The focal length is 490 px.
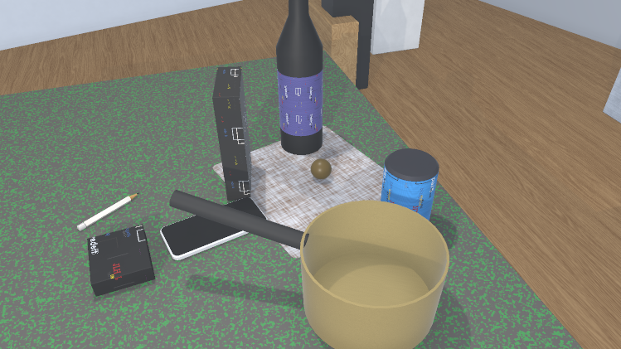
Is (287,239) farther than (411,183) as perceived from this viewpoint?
No

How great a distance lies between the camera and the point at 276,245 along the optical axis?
0.698m

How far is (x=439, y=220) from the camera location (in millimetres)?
737

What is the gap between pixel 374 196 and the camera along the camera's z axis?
0.784 m

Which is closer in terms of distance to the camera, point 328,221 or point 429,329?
point 429,329

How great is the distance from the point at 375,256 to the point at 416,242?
0.071 meters

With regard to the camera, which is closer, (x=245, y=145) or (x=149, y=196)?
(x=245, y=145)

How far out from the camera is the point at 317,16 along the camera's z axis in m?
2.306

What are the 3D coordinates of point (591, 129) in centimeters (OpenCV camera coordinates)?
(125.2, -19.9, 217.7)

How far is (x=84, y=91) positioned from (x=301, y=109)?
21.41 inches

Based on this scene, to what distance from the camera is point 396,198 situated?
0.669 m

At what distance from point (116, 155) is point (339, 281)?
485 millimetres

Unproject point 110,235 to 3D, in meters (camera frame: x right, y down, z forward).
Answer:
(-0.277, 0.084, 0.684)

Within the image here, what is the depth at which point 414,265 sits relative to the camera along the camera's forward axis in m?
0.649

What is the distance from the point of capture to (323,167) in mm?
797

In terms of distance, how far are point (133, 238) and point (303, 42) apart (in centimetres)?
38.0

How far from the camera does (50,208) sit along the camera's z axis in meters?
0.768
